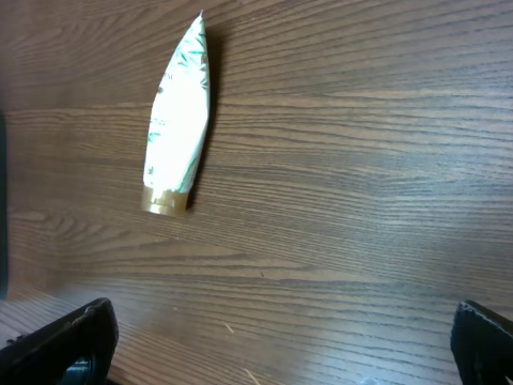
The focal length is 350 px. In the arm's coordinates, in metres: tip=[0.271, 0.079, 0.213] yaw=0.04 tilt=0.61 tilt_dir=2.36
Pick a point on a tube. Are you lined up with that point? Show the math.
Tube: pixel (180, 116)
Where the gripper would land if lowered vertically: (396, 233)
Error right in the picture: about -0.212 m
Error up in the picture: about 0.113 m
Picture right, in the arm's axes = (cos(yaw), sin(yaw)) = (cos(0.04), sin(0.04)) = (0.999, 0.040)
Picture up, in the arm's axes = (-sin(yaw), cos(yaw)) = (-0.040, 0.999)
Move = error right * picture right + error up * picture up = -0.212 * (0.999, 0.040) + 0.113 * (-0.040, 0.999) = (-0.216, 0.104) m
Target = tip + move = (0.271, 0.079) + (-0.216, 0.104) = (0.055, 0.183) m
Length of the move = sqrt((-0.216)^2 + 0.104^2) = 0.240 m
Lined up (within 0.02 m)? 0.240 >= 0.02, so no
